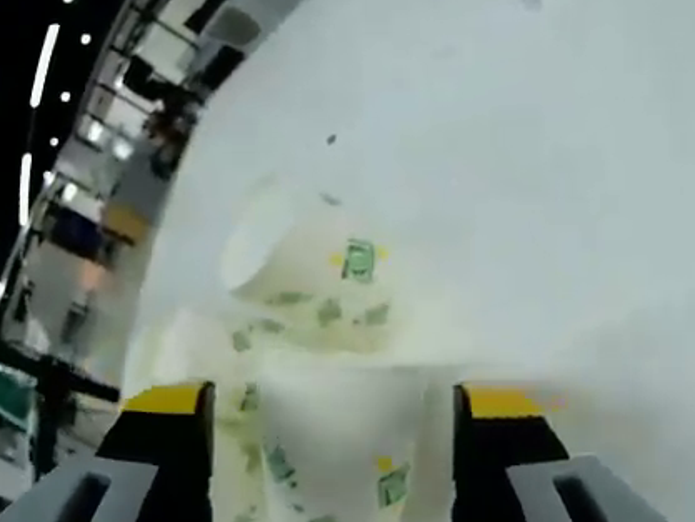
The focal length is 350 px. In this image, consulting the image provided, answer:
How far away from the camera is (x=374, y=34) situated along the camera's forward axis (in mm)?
327

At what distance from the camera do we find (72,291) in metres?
4.264

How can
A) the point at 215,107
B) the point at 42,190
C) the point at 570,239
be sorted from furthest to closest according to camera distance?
the point at 42,190
the point at 215,107
the point at 570,239

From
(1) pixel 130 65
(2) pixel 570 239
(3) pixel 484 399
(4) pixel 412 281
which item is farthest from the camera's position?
(1) pixel 130 65

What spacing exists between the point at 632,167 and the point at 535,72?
88mm

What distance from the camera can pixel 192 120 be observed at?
441.2 centimetres

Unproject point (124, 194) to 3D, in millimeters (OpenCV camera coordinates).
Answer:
(-3068, -866, 4107)

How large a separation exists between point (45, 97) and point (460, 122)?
564.8cm

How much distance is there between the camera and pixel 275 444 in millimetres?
111

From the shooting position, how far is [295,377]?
0.116 meters

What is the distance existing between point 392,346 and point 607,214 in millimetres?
118

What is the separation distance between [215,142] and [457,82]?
0.520 meters

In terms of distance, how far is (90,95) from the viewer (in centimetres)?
372.4

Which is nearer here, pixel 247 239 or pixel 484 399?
pixel 484 399

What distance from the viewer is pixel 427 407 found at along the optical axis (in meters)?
0.146

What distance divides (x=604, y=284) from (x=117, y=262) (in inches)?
232.05

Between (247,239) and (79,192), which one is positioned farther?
(79,192)

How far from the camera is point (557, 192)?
0.452 feet

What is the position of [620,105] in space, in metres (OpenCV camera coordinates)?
(0.134, -0.071, 0.121)

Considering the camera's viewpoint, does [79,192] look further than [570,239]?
Yes

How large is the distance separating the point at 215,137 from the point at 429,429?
0.653m

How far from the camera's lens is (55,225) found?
4.039 metres

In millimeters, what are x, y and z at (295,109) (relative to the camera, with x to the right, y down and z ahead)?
(-60, -178, 386)
